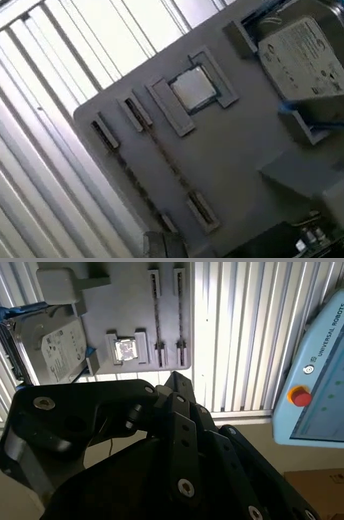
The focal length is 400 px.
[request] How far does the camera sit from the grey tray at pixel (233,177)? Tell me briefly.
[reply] It's 14.9 in away.
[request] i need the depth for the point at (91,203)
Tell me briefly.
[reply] Close to 14.7 in.
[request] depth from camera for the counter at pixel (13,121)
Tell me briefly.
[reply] Roughly 14.3 in.
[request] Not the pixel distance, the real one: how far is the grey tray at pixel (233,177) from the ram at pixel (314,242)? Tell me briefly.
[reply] I'd say 3.6 in.
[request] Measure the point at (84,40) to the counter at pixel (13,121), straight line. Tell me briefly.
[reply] It comes to 4.0 in.
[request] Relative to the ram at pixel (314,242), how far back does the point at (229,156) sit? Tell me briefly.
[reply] Roughly 2.3 in.
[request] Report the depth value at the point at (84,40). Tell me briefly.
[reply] 14.4 in.
